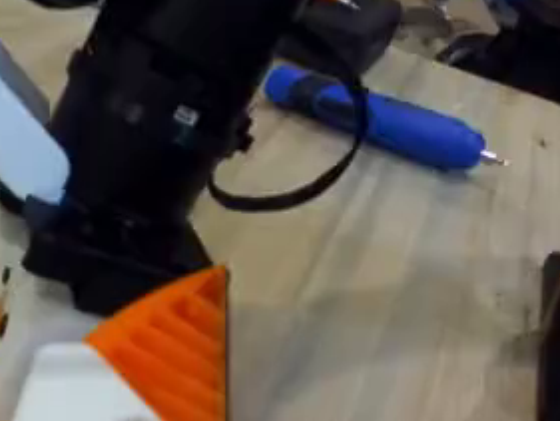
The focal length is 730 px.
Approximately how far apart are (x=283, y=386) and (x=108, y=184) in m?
0.207

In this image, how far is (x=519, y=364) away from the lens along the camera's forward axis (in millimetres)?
475

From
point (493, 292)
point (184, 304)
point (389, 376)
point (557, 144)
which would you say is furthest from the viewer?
point (557, 144)

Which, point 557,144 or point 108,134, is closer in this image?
point 108,134

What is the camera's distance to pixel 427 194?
641mm

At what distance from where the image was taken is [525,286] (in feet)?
1.827

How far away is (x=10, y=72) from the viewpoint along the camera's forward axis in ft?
0.705

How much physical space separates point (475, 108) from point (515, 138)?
0.221 feet

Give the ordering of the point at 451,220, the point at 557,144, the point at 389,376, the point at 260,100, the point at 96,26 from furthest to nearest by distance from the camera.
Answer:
the point at 557,144, the point at 260,100, the point at 451,220, the point at 389,376, the point at 96,26

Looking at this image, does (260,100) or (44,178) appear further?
(260,100)

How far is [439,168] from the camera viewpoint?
69.3cm

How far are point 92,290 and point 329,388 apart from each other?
220 mm

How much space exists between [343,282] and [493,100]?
0.480m

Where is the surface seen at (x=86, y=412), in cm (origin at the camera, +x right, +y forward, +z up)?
(-3.0, 11.0, -3.2)

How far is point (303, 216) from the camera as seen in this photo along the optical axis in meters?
0.556

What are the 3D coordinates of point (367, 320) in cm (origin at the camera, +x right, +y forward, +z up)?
(5.6, 47.0, -7.1)

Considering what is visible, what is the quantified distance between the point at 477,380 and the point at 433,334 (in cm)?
4.2

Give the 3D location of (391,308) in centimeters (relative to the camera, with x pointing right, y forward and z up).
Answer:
(7.4, 48.8, -6.5)

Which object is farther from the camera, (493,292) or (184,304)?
(493,292)

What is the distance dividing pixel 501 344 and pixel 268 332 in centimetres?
16.3

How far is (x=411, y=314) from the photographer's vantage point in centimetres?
48.8

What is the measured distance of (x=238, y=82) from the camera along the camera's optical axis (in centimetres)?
23.3

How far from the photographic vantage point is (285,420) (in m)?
0.377
